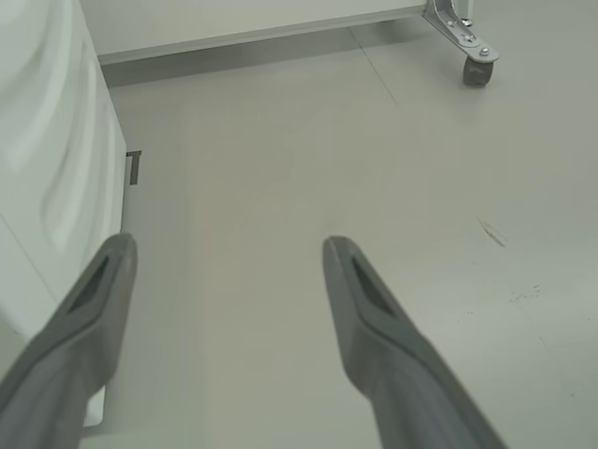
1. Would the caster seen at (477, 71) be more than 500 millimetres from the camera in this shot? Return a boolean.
True
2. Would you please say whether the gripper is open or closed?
It is open
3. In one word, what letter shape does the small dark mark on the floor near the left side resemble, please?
L-shaped
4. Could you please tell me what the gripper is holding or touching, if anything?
The gripper does not appear to be holding anything.
